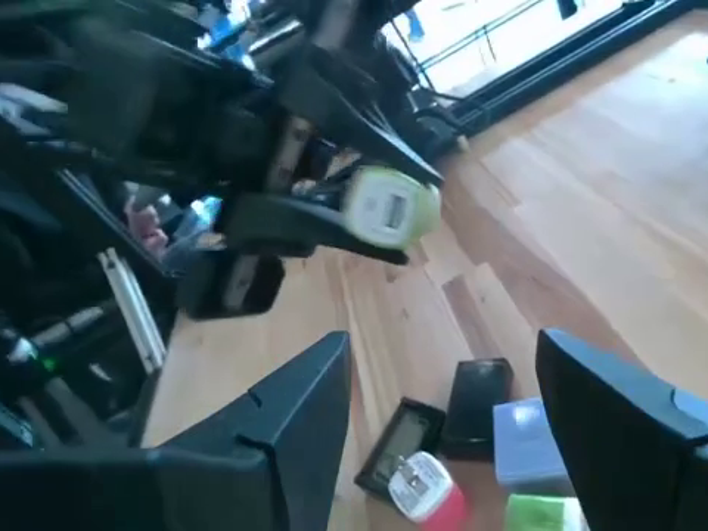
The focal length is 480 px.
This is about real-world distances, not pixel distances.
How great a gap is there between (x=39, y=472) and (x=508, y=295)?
1.138ft

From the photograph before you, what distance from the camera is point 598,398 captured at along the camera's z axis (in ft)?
0.245

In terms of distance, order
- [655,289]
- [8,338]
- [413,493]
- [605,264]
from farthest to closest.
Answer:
[8,338] → [605,264] → [655,289] → [413,493]

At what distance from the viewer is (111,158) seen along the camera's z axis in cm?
19.7

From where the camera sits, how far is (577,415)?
0.082 m

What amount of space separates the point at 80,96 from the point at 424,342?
0.871 feet

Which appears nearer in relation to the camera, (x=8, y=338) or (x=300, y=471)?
(x=300, y=471)

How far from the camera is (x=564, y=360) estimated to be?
87 millimetres

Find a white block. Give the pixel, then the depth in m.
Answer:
[522, 434], 0.242 m

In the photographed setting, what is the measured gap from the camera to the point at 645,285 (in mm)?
295

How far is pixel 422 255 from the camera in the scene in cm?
44.8

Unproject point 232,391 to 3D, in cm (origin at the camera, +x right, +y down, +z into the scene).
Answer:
(-11.0, 11.6, 45.3)

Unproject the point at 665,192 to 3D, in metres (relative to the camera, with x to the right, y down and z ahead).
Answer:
(0.238, -0.056, 0.340)

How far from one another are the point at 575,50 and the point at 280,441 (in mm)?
627

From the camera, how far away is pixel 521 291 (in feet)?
1.147

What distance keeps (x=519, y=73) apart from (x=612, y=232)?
1.073 feet

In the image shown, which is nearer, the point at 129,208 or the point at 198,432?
the point at 198,432

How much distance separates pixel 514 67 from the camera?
1.991ft
